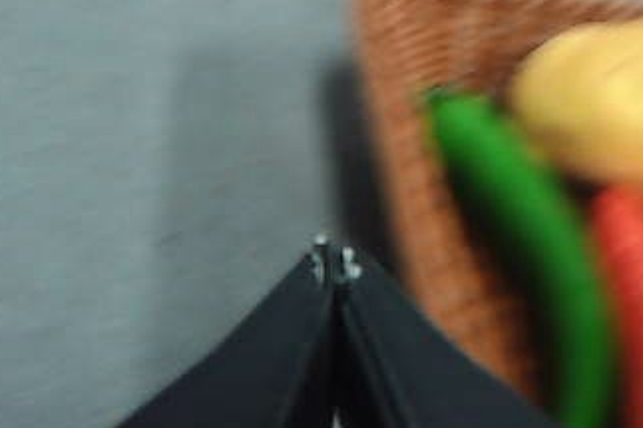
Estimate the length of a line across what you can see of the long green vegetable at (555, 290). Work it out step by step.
True span ≈ 12.4 cm
Opposite edges: (468, 92), (614, 424)
Span in pixels = √((614 − 468)² + (424 − 92)²) = 363 px
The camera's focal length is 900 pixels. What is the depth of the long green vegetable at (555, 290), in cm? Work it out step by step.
Distance from the camera = focal length × true span / span in pixels = 900 × 12.4 / 363 = 30.7 cm
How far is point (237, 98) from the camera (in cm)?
37.6
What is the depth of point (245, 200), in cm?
32.5
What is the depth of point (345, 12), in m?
0.458
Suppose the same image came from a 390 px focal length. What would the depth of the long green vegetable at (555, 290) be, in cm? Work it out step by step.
Distance from the camera = focal length × true span / span in pixels = 390 × 12.4 / 363 = 13.3 cm
